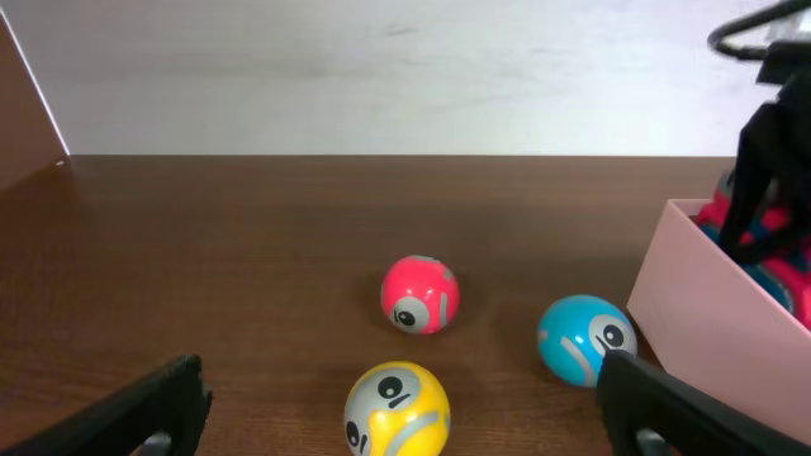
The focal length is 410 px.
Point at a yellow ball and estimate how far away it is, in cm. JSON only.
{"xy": [398, 407], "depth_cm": 20.3}
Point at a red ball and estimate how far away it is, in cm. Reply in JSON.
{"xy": [421, 286], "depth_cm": 29.1}
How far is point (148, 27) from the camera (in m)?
0.54
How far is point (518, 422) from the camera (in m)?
0.26
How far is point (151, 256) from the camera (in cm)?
41.1
